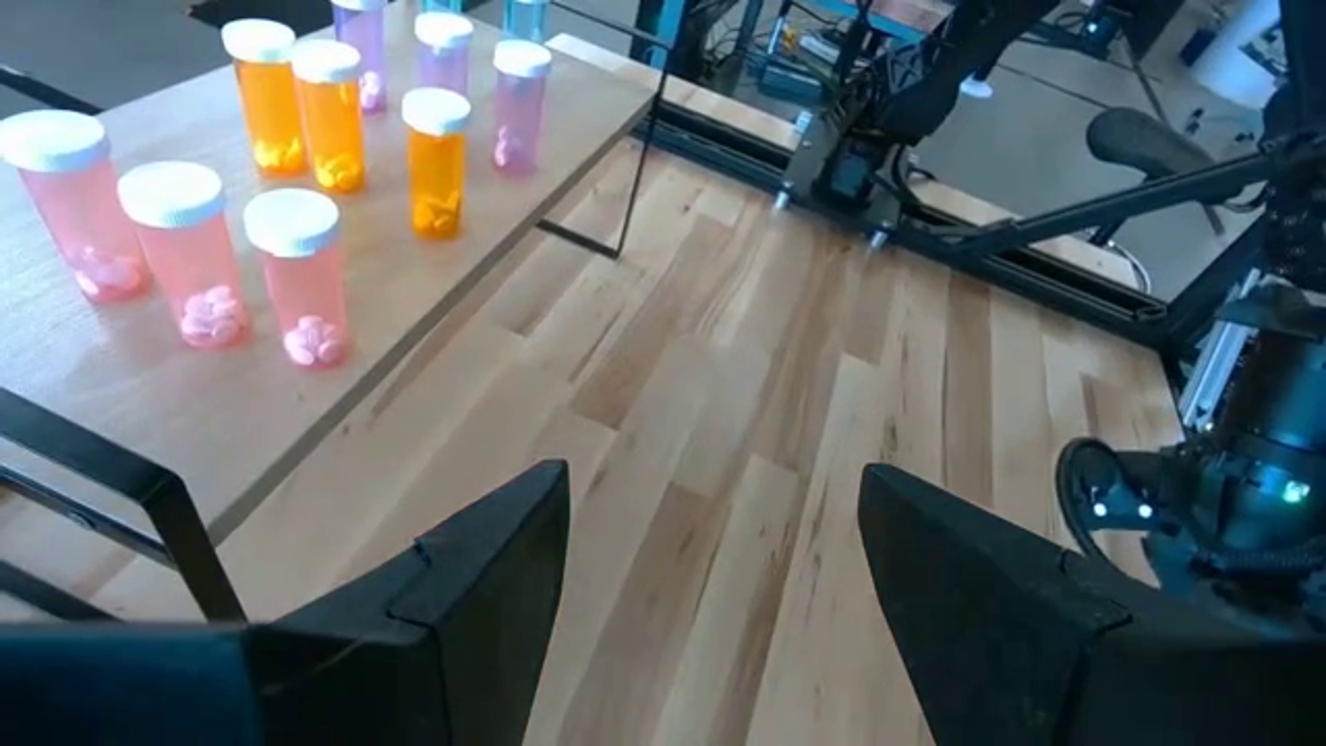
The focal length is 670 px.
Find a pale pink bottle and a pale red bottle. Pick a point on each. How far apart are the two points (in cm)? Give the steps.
Pale pink bottle: at (173, 195), depth: about 19.9 cm
Pale red bottle: at (293, 216), depth: about 20.6 cm
Gap across the image: about 3.3 cm
Depth gap = 20.6 - 19.9 = 0.7 cm
Straight-line distance = sqrt(gap across the image^2 + depth gap^2) = sqrt(3.3^2 + 0.7^2) = 3.4 cm
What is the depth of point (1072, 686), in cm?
6.2
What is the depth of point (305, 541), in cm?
34.7
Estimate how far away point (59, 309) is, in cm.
23.2
